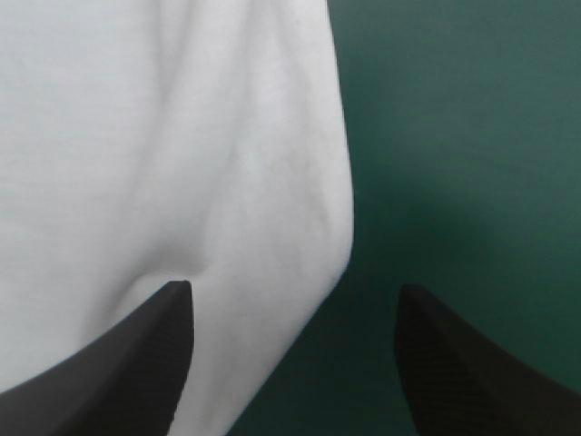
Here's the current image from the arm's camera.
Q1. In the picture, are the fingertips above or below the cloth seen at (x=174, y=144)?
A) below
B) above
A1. A) below

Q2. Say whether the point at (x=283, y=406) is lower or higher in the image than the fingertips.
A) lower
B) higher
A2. A) lower

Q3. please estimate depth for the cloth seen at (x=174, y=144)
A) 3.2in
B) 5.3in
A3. B) 5.3in

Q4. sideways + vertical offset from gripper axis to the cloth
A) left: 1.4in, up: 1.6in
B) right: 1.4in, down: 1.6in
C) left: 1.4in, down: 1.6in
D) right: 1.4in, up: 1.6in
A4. A) left: 1.4in, up: 1.6in

